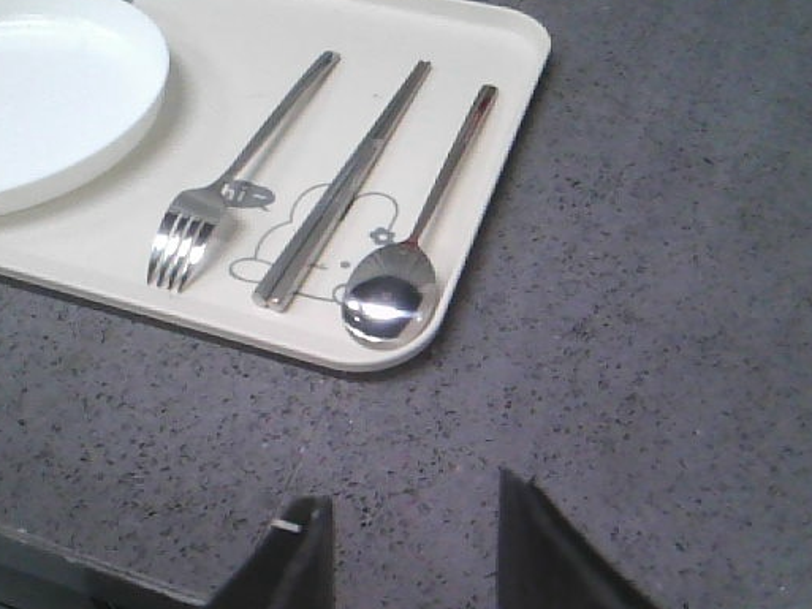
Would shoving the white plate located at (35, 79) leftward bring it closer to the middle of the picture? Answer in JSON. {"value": "no"}
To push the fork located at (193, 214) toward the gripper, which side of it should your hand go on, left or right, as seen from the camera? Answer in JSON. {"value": "left"}
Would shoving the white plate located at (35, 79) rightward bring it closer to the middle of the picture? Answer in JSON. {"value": "yes"}
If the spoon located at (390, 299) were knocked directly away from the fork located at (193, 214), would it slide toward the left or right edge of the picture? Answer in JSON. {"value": "right"}
